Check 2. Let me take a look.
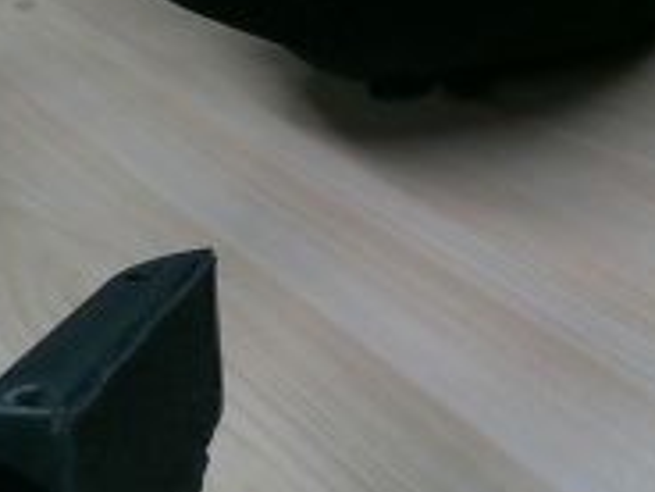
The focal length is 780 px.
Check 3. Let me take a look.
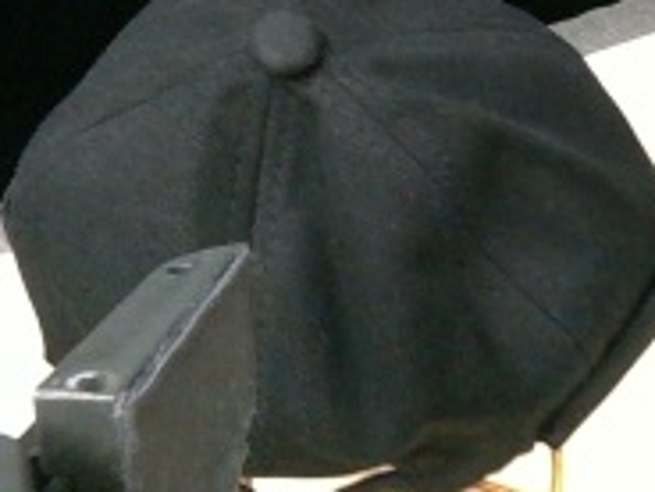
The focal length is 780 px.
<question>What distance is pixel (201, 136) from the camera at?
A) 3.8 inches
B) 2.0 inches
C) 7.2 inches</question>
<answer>C)</answer>
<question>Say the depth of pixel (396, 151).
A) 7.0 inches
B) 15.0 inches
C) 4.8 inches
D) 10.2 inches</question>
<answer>A)</answer>
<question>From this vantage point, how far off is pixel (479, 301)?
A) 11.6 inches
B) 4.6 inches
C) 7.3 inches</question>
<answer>C)</answer>
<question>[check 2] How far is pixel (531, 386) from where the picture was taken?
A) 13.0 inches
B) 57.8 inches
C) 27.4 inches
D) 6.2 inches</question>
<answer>D)</answer>
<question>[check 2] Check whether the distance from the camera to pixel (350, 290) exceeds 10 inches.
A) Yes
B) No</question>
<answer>B)</answer>
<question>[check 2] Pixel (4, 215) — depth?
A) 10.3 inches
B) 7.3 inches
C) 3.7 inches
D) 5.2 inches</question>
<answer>A)</answer>
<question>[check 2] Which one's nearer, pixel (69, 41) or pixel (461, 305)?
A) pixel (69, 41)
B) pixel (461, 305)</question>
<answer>B)</answer>
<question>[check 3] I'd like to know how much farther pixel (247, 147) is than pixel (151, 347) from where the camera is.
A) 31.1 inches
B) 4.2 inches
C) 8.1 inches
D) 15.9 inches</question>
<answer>B)</answer>
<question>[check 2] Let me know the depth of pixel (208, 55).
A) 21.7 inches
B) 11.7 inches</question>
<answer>B)</answer>
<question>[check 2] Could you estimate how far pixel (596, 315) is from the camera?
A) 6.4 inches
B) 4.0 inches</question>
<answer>A)</answer>
